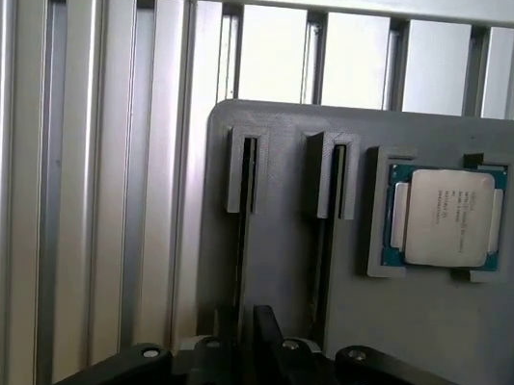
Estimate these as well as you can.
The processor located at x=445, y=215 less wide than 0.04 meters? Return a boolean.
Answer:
False
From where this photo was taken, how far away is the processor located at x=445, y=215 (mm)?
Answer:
164 millimeters.
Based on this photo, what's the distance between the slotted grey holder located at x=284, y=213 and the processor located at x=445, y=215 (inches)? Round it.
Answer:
3 inches.
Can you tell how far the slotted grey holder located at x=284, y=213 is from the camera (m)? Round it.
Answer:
0.18 meters.
